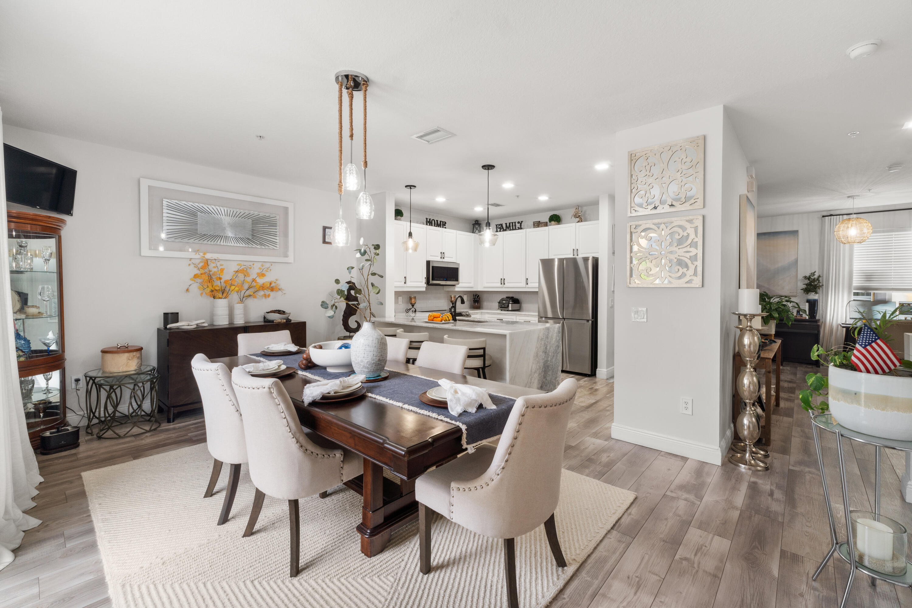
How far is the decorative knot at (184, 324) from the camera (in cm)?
415.2
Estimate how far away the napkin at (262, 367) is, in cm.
260.7
